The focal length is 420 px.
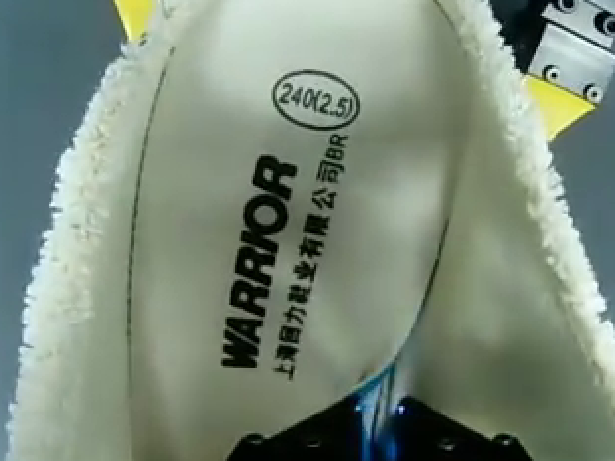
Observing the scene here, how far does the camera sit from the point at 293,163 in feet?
0.286

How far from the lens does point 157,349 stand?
9.6 centimetres

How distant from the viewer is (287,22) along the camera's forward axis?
0.262ft

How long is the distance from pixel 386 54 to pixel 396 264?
4.6 centimetres

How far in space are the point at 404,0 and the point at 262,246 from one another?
2.40 inches

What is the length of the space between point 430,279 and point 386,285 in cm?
1.0

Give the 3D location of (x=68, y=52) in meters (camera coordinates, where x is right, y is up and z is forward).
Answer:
(-0.083, 0.060, 0.115)

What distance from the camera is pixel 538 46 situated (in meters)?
0.073

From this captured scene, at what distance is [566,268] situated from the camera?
0.063 metres

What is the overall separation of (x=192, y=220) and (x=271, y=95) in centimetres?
3.1

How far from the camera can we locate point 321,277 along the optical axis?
9.3cm

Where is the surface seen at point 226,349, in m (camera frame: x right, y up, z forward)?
(-0.020, -0.028, 0.097)

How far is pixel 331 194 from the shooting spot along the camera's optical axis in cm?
8.9

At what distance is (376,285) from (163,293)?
50 millimetres

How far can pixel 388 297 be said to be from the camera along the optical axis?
0.094 meters

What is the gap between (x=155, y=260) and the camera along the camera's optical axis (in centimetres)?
9.2

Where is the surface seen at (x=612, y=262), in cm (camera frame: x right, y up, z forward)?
(9.4, -0.9, 10.5)

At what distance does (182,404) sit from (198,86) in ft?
0.250
